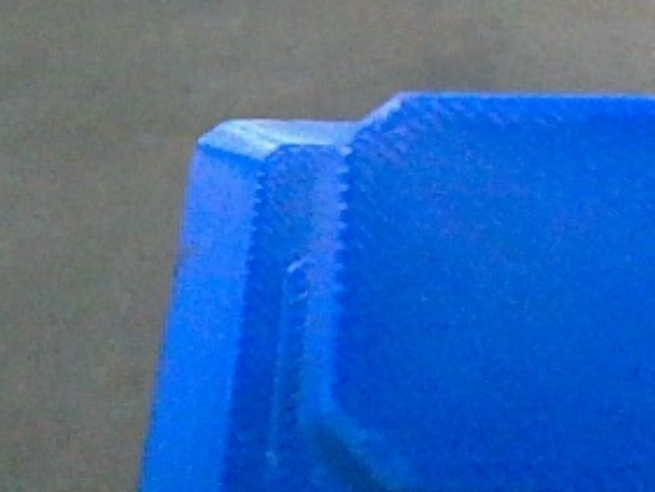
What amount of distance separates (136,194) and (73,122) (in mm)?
112

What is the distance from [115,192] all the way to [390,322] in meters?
0.524

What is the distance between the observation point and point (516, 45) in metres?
0.775

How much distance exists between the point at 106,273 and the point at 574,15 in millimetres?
526

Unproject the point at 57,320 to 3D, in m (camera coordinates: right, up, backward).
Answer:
(-0.132, -0.036, -0.472)

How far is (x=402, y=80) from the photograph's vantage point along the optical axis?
28.00 inches

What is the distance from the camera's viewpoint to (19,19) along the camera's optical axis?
81.4cm

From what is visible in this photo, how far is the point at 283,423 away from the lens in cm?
7.4

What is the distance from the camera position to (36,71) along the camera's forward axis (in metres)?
0.724

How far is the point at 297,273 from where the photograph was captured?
0.249ft

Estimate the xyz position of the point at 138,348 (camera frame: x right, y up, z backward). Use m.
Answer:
(-0.089, -0.048, -0.454)

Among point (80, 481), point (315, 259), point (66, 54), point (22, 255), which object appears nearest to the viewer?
point (315, 259)

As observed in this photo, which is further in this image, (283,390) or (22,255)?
(22,255)

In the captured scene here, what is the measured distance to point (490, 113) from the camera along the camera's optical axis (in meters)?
0.075

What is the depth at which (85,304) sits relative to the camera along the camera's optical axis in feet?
1.584

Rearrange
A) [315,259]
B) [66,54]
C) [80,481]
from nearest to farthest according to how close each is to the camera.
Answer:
[315,259]
[80,481]
[66,54]

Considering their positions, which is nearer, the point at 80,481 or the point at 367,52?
the point at 80,481

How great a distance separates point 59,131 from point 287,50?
8.05 inches

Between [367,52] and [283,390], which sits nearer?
[283,390]

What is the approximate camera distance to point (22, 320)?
0.472 metres

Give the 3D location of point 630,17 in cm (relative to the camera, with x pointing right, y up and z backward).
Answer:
(27.6, 20.9, -84.0)

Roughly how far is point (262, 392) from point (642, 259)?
0.102ft
